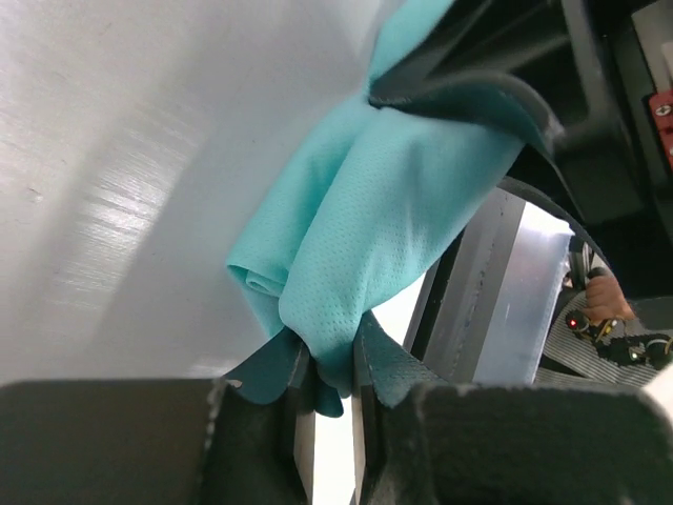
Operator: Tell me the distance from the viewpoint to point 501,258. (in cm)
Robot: 37.6 cm
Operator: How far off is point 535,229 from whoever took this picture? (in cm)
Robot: 48.2 cm
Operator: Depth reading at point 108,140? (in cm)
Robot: 9.9 cm
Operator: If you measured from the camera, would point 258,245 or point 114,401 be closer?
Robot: Point 114,401
